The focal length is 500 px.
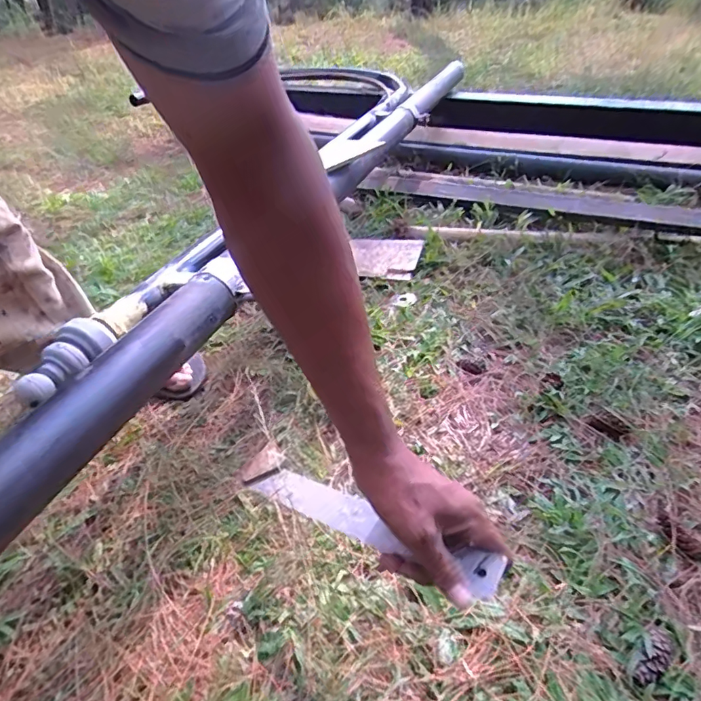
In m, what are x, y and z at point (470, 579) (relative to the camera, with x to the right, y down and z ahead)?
(0.093, 0.178, 0.389)

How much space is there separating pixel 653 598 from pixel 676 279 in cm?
74.0

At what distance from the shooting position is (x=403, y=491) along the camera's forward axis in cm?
38.9

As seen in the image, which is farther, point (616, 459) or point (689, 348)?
point (689, 348)

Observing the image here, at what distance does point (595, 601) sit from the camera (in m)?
0.55

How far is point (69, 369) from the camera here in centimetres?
57.9

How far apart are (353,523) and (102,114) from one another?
2.57 metres

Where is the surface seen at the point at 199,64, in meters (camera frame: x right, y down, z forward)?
(-0.075, -0.143, 0.251)

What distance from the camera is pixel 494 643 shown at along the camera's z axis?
519 millimetres

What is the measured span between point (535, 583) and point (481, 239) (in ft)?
2.56

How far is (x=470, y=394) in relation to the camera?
2.662 ft

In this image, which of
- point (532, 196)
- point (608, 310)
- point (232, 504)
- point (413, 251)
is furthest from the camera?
point (532, 196)

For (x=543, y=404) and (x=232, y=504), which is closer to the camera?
(x=232, y=504)

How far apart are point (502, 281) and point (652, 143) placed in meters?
0.80

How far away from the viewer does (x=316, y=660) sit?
510mm

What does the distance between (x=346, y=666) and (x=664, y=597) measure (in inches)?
14.14

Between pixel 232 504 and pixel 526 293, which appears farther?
pixel 526 293

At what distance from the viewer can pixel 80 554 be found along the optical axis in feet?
1.98

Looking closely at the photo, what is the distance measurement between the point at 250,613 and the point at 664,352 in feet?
2.56

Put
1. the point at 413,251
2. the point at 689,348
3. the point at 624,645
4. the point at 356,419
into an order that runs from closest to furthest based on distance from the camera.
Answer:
the point at 356,419 → the point at 624,645 → the point at 689,348 → the point at 413,251

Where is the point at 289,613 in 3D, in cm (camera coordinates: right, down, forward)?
(-6.7, 28.8, 54.9)

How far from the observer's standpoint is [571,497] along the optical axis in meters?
0.66

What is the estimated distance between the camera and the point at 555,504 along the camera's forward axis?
64.8 cm
